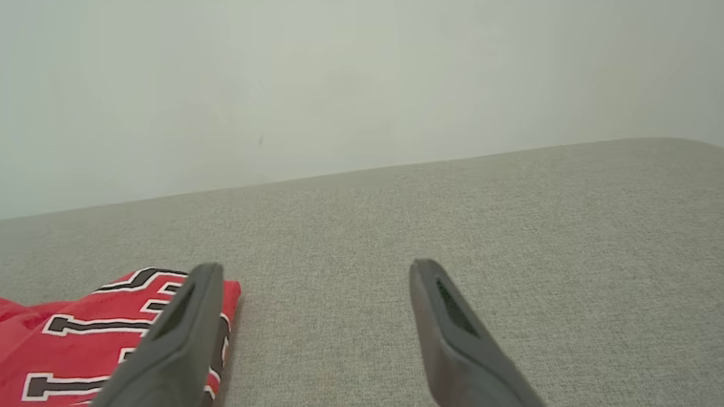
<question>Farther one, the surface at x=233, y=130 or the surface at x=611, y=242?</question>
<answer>The surface at x=233, y=130.</answer>
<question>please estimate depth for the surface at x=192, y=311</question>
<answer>Around 8.7 centimeters.</answer>
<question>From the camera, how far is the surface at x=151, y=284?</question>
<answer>Around 25.3 centimeters.</answer>
